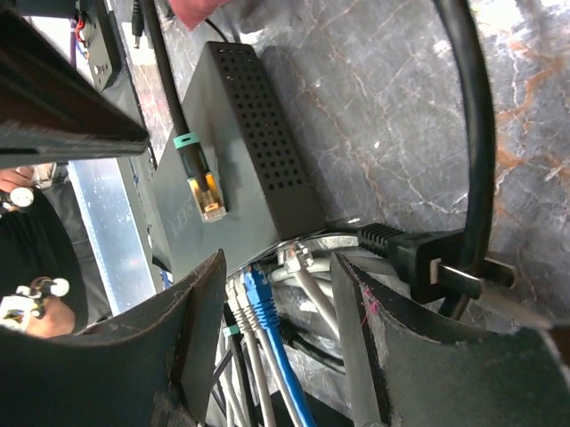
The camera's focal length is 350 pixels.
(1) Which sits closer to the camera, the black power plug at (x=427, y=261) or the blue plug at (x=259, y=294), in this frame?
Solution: black power plug
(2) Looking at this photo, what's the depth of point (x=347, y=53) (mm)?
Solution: 136
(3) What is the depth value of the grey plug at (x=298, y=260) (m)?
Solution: 0.151
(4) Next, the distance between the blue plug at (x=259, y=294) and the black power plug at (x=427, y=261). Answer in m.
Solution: 0.101
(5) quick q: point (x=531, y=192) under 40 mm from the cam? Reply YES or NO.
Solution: NO
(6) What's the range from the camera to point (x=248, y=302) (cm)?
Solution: 19.8
